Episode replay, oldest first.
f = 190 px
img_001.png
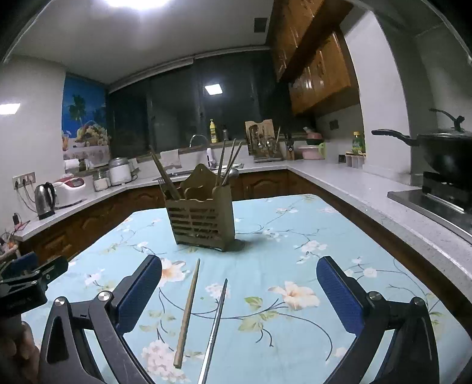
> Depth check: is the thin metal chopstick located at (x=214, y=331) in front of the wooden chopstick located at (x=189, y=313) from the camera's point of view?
yes
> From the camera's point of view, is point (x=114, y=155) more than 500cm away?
no
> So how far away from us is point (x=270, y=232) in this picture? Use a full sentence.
Relative to the camera, point (x=270, y=232) sits at a depth of 43.8cm.
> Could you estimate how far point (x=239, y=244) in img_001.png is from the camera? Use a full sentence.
The distance between the camera and point (x=239, y=244) in img_001.png comes out to 40.7cm.
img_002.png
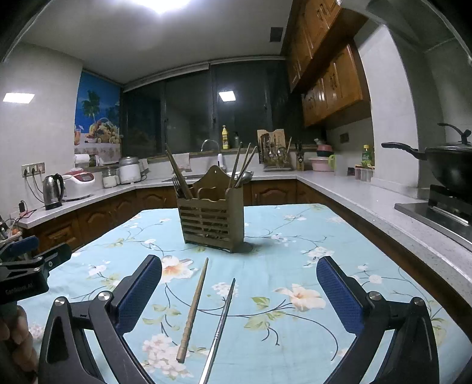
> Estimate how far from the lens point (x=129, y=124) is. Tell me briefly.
Point (x=129, y=124) sits 219.6cm from the camera.
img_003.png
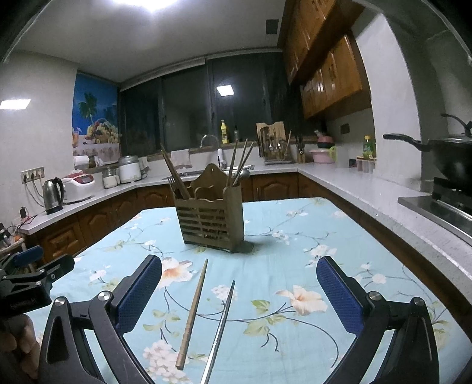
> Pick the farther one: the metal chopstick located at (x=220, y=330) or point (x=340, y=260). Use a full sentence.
For the metal chopstick located at (x=220, y=330) versus point (x=340, y=260), the deeper object is point (x=340, y=260).
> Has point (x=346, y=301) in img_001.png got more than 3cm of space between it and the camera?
yes
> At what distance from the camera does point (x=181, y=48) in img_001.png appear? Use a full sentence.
From where the picture was taken, point (x=181, y=48) in img_001.png is about 162.1cm away.
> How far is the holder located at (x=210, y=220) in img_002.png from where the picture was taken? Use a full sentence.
From the lens, the holder located at (x=210, y=220) in img_002.png is about 40.1cm away.
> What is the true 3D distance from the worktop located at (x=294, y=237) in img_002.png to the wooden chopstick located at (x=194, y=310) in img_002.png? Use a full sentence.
A straight line from the worktop located at (x=294, y=237) in img_002.png to the wooden chopstick located at (x=194, y=310) in img_002.png would be 30.0cm long.
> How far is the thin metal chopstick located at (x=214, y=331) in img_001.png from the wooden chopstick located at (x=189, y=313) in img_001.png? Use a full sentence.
The thin metal chopstick located at (x=214, y=331) in img_001.png and the wooden chopstick located at (x=189, y=313) in img_001.png are 5.3cm apart.
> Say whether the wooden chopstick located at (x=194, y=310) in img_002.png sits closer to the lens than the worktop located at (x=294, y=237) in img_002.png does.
yes
